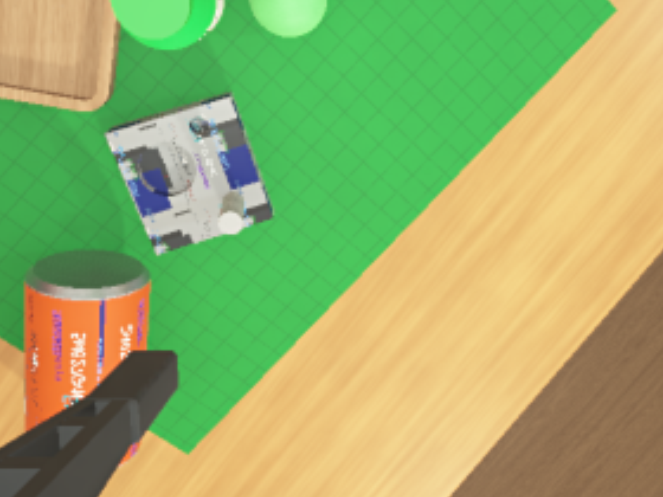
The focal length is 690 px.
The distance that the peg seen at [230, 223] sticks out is 4 centimeters.
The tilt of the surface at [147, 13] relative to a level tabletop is 0 deg.
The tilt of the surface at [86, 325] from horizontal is 10 deg.
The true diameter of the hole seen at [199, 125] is 1 centimeter.
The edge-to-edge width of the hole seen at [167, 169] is 3 centimeters.
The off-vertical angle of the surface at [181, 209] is 89 deg.
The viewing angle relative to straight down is 22 deg.
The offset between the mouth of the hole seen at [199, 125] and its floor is 1 centimeter.
